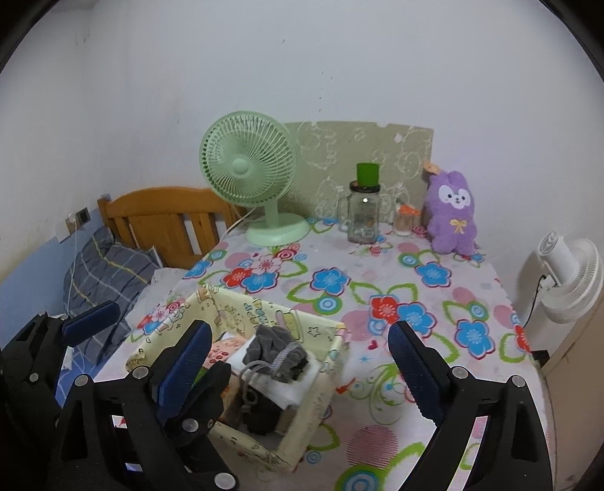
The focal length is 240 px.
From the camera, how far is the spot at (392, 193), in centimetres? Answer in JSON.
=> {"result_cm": 62}
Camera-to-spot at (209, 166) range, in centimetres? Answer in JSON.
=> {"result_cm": 46}
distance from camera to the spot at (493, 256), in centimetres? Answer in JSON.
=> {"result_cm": 59}
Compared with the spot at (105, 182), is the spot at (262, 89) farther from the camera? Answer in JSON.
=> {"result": false}
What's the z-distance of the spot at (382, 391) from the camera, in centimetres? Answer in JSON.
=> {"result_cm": 24}
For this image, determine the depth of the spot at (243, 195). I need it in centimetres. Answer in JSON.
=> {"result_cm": 49}
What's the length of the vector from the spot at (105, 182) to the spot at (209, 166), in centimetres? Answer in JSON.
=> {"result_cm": 98}
